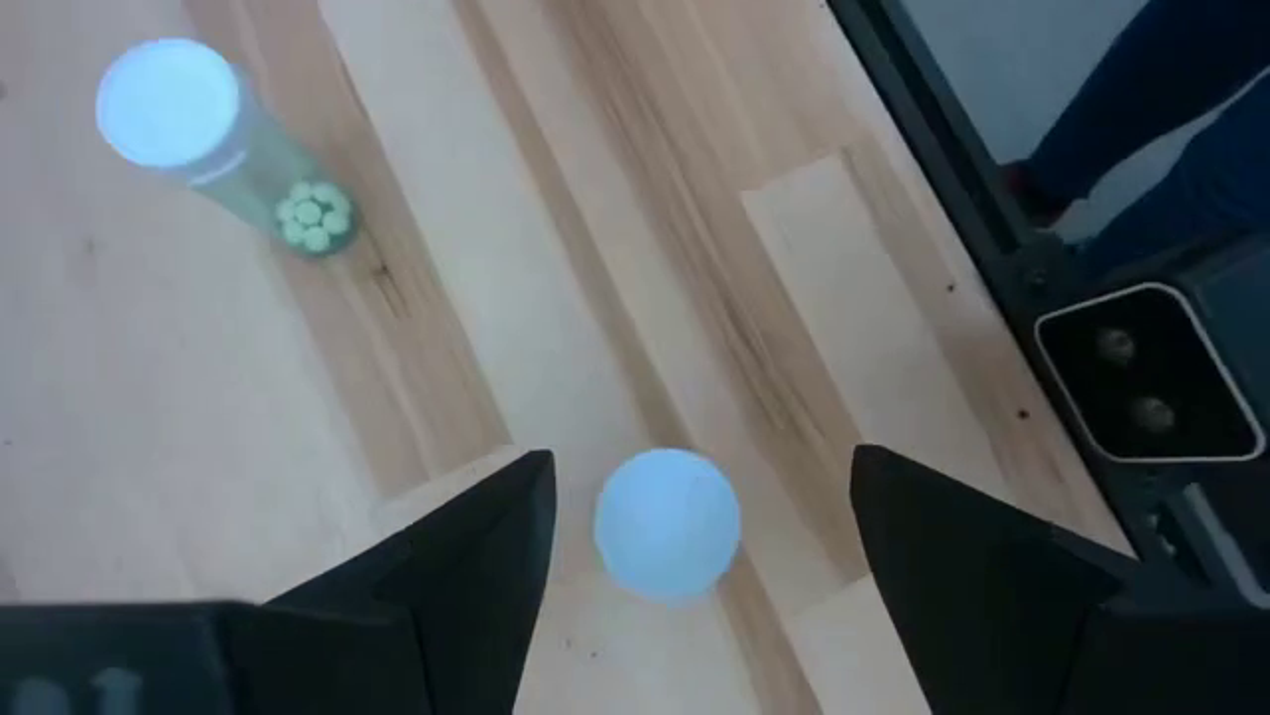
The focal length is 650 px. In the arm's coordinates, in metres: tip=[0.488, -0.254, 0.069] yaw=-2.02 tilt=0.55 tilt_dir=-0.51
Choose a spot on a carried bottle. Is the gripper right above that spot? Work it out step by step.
Carried bottle: at (187, 126)
Where the gripper would land: (697, 477)
Offset right in the picture ≈ -0.097 m
Offset up in the picture ≈ 0.065 m
Picture right, in the arm's axes = (cos(yaw), sin(yaw)) = (cos(-2.02), sin(-2.02)) = (-0.434, -0.901)
Picture up, in the arm's axes = (-sin(yaw), cos(yaw)) = (0.901, -0.434)
Move = offset right × picture right + offset up × picture up = -0.097 × (-0.434, -0.901) + 0.065 × (0.901, -0.434) = (0.101, 0.059) m
Goal = tip + move = (0.488, -0.254) + (0.101, 0.059) = (0.589, -0.195) m
Distance to move = √(0.101² + 0.059²) = 0.117 m
Lined up (within 0.02 m)? 0.117 ≥ 0.02, so no
